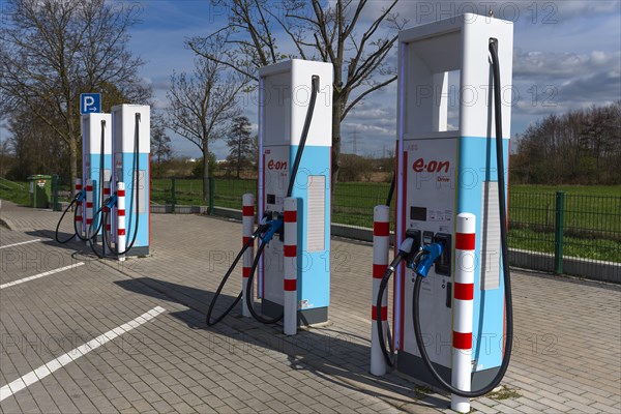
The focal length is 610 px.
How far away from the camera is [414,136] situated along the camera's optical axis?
4.91 metres

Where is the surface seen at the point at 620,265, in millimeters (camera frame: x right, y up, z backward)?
(4656, -878, -9094)

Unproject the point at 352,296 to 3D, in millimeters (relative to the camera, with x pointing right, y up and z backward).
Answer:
(587, -1253, -8477)

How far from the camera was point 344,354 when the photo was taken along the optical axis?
5809 millimetres

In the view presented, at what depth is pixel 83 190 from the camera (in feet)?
44.5

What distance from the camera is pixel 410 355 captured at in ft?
16.6

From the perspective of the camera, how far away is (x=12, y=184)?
37469 millimetres

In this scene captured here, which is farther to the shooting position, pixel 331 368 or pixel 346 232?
pixel 346 232

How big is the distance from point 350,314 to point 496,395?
9.26 ft

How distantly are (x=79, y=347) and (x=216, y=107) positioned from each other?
1873 cm

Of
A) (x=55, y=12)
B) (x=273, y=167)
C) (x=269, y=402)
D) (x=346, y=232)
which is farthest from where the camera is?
(x=55, y=12)

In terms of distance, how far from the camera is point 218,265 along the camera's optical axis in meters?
11.0

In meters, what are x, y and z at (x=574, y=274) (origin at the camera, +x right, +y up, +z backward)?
(4.23, -1.08, -9.69)

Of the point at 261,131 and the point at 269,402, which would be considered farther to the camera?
the point at 261,131

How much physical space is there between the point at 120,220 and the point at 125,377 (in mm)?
6196

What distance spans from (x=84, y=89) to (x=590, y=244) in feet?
62.6

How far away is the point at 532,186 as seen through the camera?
12992 mm

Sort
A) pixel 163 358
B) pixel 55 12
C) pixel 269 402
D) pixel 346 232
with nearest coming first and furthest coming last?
1. pixel 269 402
2. pixel 163 358
3. pixel 346 232
4. pixel 55 12

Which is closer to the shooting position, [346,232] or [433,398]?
[433,398]

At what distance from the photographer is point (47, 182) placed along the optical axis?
73.4 feet

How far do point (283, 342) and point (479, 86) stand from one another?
3244 millimetres

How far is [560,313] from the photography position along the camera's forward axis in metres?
7.57

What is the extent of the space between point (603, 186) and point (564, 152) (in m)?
11.8
